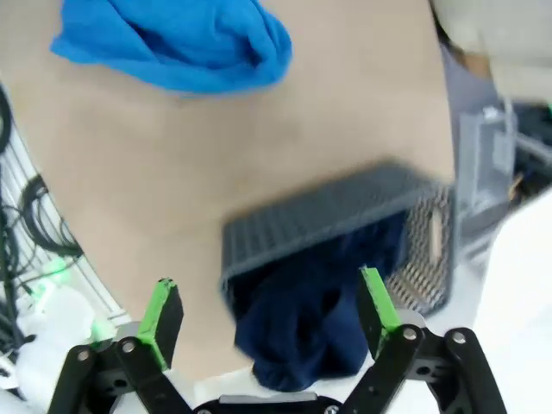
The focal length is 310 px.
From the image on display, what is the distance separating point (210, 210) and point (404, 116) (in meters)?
0.296

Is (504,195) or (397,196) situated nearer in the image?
(397,196)

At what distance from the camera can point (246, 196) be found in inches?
16.04

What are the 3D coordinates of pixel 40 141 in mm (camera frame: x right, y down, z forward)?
(-321, -92, 328)

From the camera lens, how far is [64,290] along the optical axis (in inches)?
21.30

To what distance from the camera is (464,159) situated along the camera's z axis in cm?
142.8

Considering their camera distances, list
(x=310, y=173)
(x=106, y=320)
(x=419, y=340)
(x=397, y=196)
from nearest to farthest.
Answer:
1. (x=419, y=340)
2. (x=397, y=196)
3. (x=310, y=173)
4. (x=106, y=320)

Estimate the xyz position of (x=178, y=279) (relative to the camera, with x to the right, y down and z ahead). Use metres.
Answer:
(-0.148, 0.101, 0.439)

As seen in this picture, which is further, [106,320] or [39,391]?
[106,320]

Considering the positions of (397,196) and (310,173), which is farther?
(310,173)

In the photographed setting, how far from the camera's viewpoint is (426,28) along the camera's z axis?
352 millimetres

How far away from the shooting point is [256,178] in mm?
400

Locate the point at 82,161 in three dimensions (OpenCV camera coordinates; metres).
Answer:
(-0.258, -0.064, 0.351)

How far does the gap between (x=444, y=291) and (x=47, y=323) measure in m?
0.705

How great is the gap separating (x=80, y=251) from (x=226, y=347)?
34.2 centimetres

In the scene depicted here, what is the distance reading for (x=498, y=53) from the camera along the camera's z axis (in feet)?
1.280

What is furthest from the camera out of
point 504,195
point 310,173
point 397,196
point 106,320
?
point 504,195

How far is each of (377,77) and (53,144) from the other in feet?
1.443

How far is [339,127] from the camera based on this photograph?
39.2 centimetres

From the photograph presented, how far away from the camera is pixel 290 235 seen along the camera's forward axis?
32.5cm

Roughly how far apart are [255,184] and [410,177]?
0.648ft

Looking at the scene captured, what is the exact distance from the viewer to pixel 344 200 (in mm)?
360

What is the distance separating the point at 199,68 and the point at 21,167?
446mm
